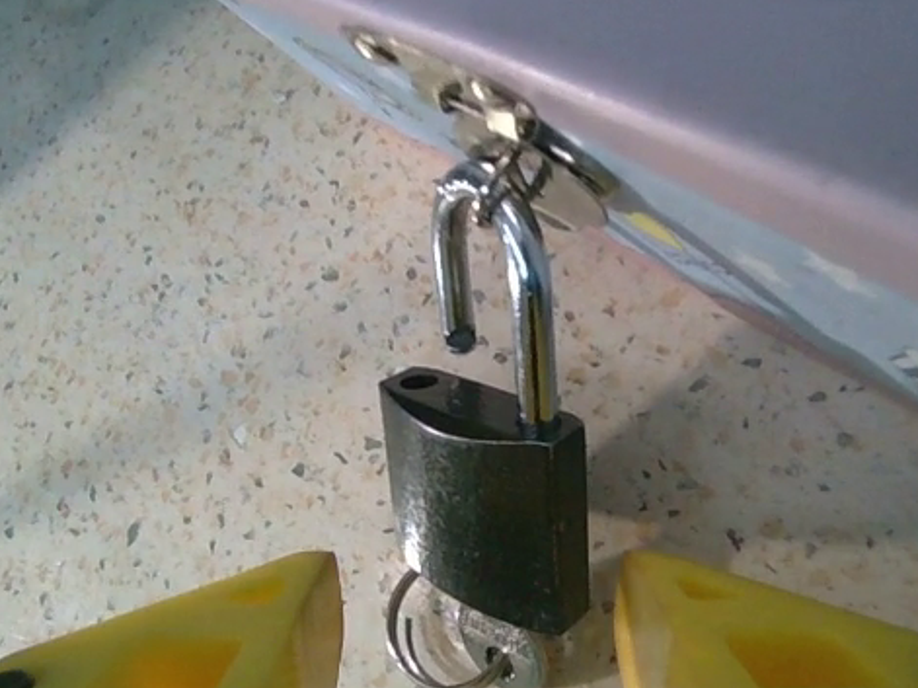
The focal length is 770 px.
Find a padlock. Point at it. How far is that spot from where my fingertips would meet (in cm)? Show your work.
Where the fingertips would meet: at (478, 591), depth ≈ 9.3 cm
Padlock: at (488, 460), depth ≈ 9.2 cm
Forward = object depth − fingertip depth = 9.2 − 9.3 = -0.1 cm
Right of the fingertips ≈ 0.1 cm
Down from the fingertips ≈ -1.6 cm
Distance = √(forward² + right² + down²) = √((-0.1)² + 0.1² + (-1.6)²) = 1.6 cm
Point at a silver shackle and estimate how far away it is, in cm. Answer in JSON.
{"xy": [478, 191], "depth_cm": 8.6}
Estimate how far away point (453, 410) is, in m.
0.099
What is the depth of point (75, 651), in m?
0.068
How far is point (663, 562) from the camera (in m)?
0.085
